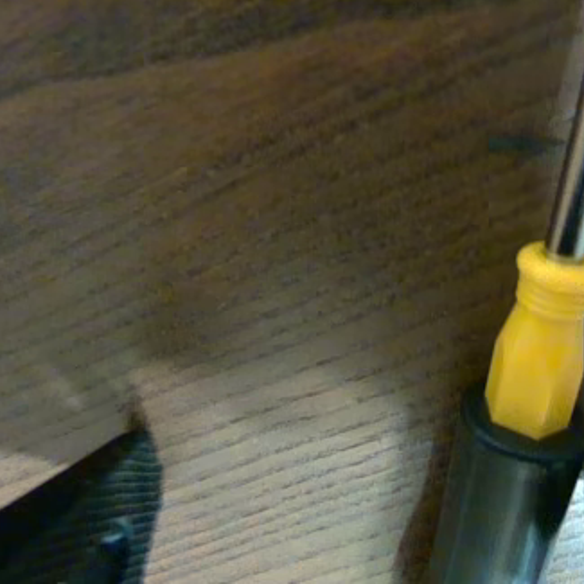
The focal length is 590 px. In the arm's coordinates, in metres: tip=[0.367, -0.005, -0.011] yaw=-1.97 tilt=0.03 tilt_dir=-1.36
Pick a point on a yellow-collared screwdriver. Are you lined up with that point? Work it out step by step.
Yellow-collared screwdriver: at (523, 433)
Going straight down, the gripper lands at: (371, 457)
Gap right in the image ≈ 0.020 m
Gap up in the image ≈ 0.018 m
Image right, in the arm's axes = (cos(yaw), sin(yaw)) = (cos(-1.97), sin(-1.97)) = (-0.389, -0.921)
Image up, in the arm's axes = (-sin(yaw), cos(yaw)) = (0.921, -0.389)
Move = gap right × image right + gap up × image up = 0.020 × (-0.389, -0.921) + 0.018 × (0.921, -0.389) = (0.009, -0.025) m
New position = tip + move = (0.367, -0.005) + (0.009, -0.025) = (0.376, -0.030) m
Distance to move = √(0.009² + (-0.025)²) = 0.027 m
Lined up (within 0.02 m)? 0.027 ≥ 0.02, so no
